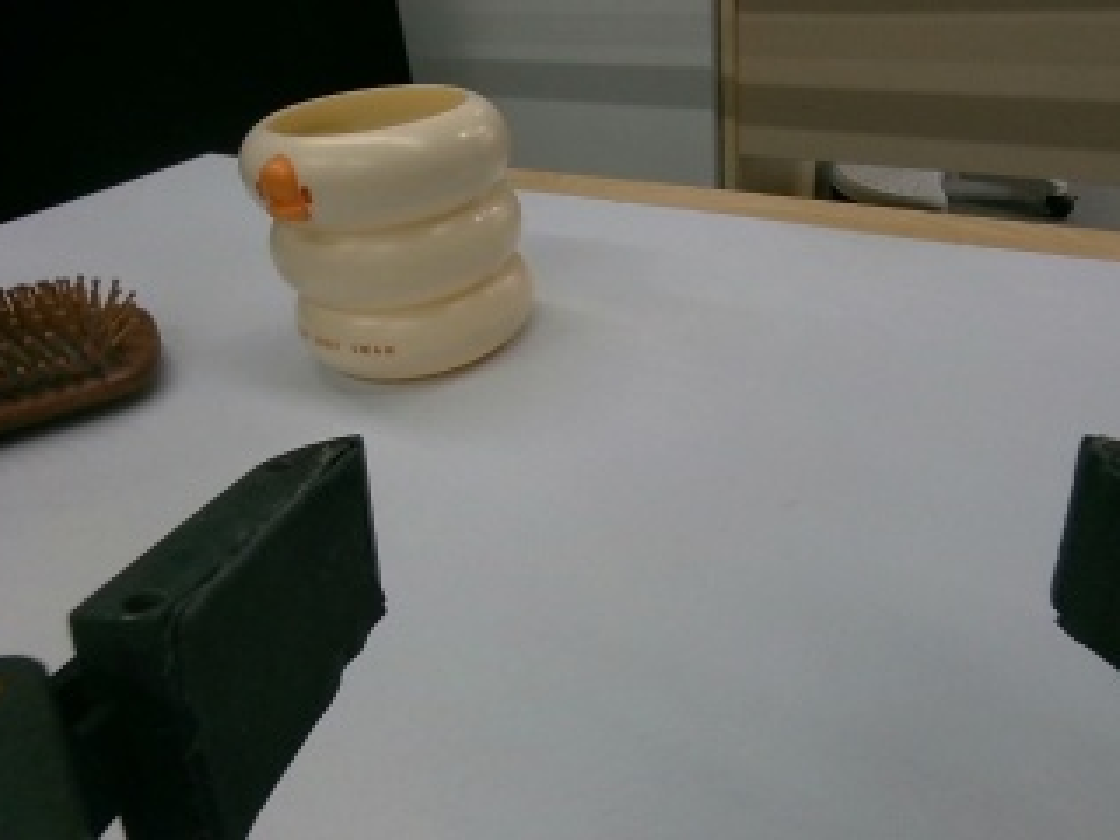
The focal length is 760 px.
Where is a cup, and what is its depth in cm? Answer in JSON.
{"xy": [393, 225], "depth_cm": 27.8}
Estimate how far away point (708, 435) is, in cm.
27.0
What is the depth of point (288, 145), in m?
0.262
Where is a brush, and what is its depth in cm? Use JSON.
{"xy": [19, 358], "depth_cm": 30.1}
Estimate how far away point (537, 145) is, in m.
1.645
